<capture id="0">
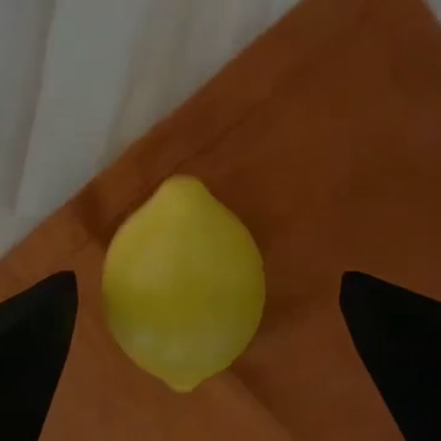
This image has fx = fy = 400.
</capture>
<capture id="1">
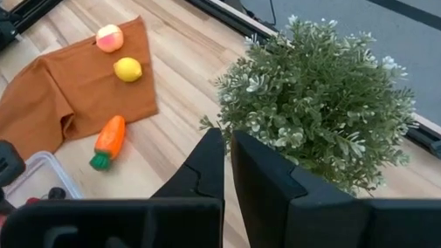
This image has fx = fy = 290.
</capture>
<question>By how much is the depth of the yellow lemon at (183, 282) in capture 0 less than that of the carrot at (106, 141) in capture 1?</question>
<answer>0.356 m</answer>
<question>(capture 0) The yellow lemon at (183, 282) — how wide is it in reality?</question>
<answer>0.044 m</answer>
